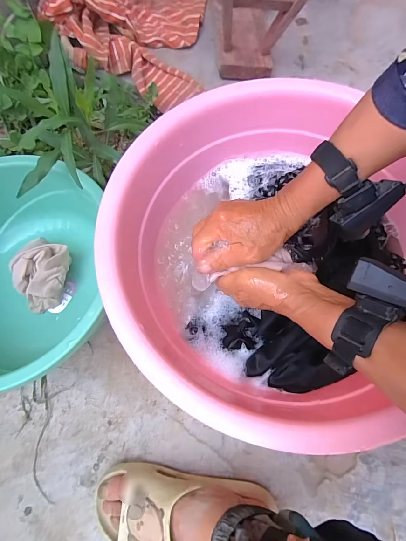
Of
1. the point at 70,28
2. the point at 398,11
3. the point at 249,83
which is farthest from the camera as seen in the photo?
the point at 398,11

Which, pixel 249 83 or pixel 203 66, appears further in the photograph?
pixel 203 66

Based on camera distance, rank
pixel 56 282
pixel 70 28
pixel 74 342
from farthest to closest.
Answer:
pixel 70 28
pixel 56 282
pixel 74 342

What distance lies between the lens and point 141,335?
331 millimetres

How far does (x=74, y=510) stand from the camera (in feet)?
1.430

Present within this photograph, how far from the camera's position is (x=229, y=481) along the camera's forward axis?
0.431 metres

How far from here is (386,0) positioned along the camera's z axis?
0.775m

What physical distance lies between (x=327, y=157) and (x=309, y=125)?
0.242m

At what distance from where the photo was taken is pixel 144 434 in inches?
18.36

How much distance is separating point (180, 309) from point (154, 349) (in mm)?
138

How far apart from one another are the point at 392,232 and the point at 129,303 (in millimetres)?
420

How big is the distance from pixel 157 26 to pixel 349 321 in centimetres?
78.7

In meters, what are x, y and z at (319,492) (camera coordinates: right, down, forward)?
(0.171, 0.326, 0.434)

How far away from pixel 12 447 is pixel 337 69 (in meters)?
1.002

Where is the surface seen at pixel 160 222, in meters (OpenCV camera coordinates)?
(-0.079, -0.090, 0.557)

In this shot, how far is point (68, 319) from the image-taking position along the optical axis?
526 mm

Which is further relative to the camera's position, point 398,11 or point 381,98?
point 398,11

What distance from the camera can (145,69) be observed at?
668 mm

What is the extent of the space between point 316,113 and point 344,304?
33.6 cm

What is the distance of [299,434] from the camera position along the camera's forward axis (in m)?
0.290

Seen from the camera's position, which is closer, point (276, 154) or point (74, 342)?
point (74, 342)

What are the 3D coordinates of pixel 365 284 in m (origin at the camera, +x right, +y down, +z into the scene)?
(0.151, 0.013, 0.273)

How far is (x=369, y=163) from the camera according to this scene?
0.913ft
